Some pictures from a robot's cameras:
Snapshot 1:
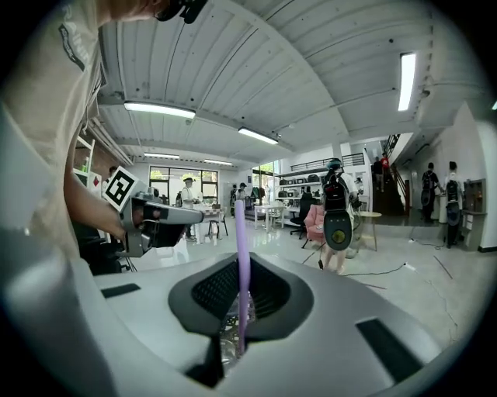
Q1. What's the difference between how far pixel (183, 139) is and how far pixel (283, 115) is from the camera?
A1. 0.89 m.

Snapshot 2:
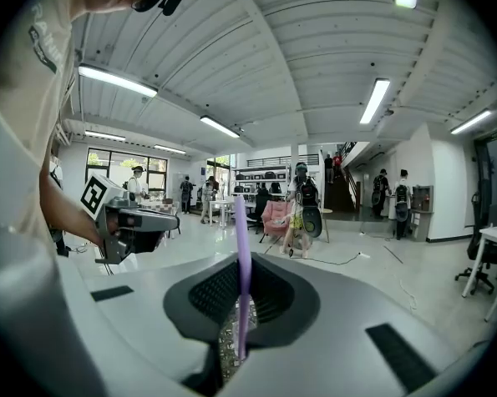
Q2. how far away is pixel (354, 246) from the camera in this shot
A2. Depth: 2.09 m.

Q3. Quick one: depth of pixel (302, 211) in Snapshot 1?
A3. 3.07 m from the camera.

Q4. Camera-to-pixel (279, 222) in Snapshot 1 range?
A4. I'd say 4.02 m.

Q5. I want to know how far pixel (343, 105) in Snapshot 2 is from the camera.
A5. I'd say 1.62 m.

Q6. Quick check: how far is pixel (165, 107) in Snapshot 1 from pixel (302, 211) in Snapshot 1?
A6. Approximately 3.75 m.

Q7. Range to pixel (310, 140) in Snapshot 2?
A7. That's 3.43 m.

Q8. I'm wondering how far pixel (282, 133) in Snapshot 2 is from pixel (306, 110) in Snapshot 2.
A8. It comes to 1.54 m.

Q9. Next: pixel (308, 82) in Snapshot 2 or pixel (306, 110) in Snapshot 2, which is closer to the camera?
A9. Pixel (308, 82) in Snapshot 2, I think.

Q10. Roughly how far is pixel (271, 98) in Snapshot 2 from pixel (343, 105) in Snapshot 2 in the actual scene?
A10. roughly 1.35 m

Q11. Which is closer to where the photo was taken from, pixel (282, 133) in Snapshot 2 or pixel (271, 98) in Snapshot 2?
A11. Pixel (271, 98) in Snapshot 2 is closest.

